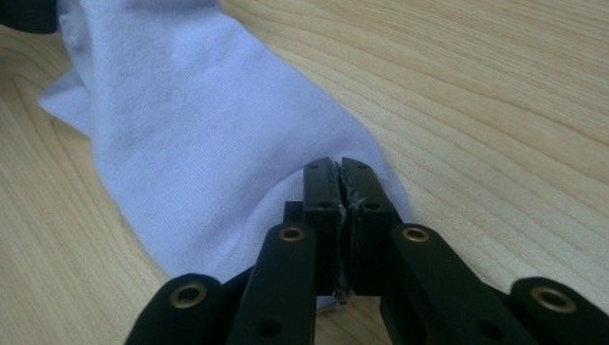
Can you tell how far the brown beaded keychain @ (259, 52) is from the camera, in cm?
I can't answer that: there isn't a brown beaded keychain in the photo.

Find the depth of the sock @ (194, 130). In cm, please.
11.4 centimetres.

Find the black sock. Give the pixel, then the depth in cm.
I can't see the black sock here.

